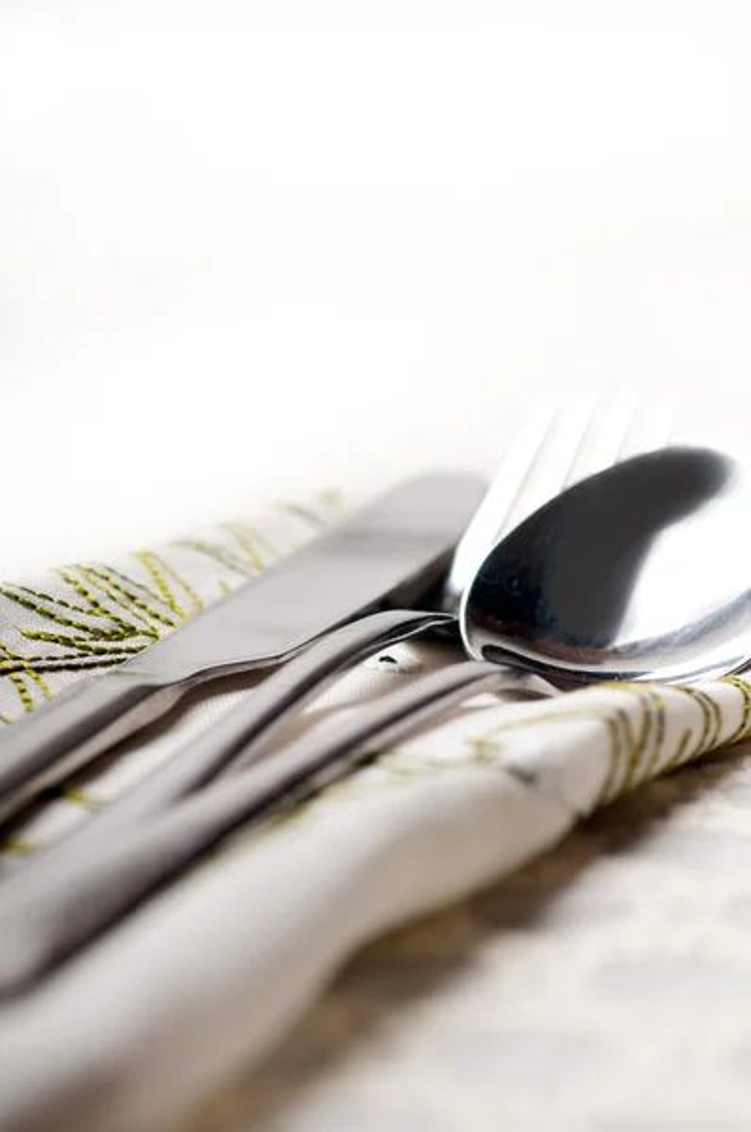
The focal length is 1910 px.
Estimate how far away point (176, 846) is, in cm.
19.6
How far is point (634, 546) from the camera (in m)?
0.282
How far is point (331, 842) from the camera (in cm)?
19.7
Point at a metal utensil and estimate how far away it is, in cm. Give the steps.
Pixel: (555, 631)
Endpoints: (0, 953), (748, 500)
Apparent size = sqrt((748 - 0)^2 + (953 - 500)^2) = 874 px
Real size ≈ 12.3 cm
Depth = focal length * real size / apparent size = 1910 * 12.3 / 874 = 26.9 cm
